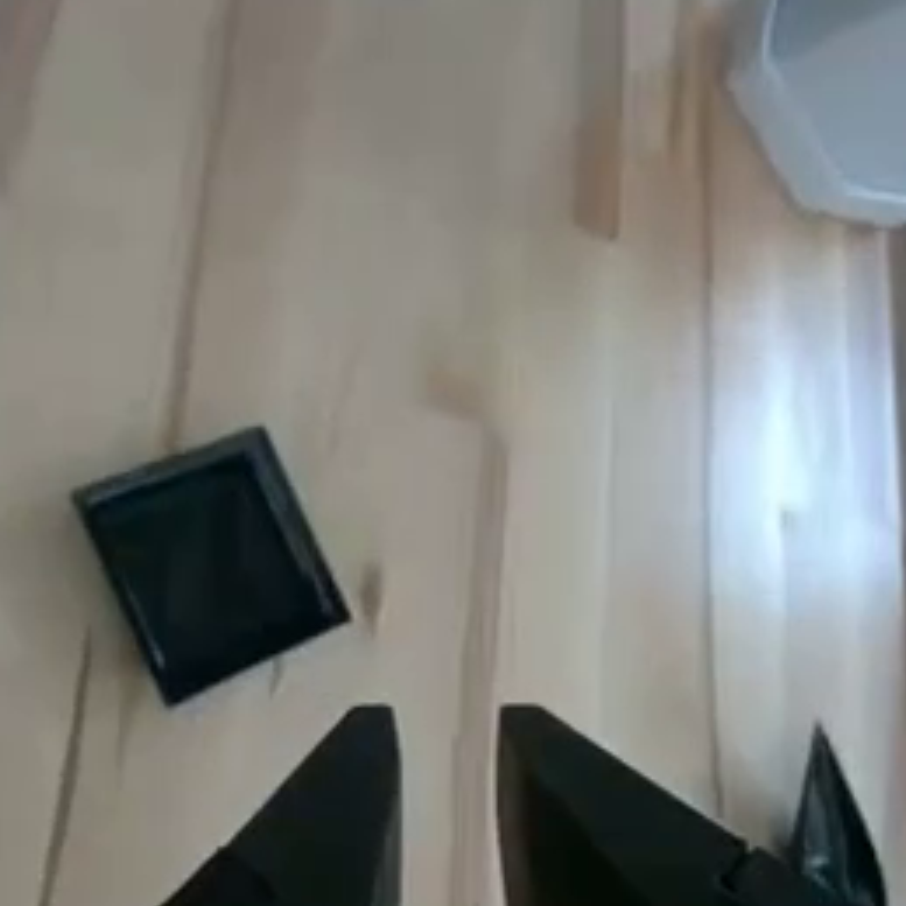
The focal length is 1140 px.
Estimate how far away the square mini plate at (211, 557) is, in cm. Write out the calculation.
Actual size ≈ 6.2 cm
Edge pixels: (165, 458), (259, 661)
Apparent size = √((259 - 165)² + (661 - 458)²) = 224 px
Distance from the camera = focal length × actual size / apparent size = 1140 × 6.2 / 224 = 31.6 cm
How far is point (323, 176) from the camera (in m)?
0.379
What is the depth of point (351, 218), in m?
0.381
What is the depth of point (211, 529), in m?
0.318
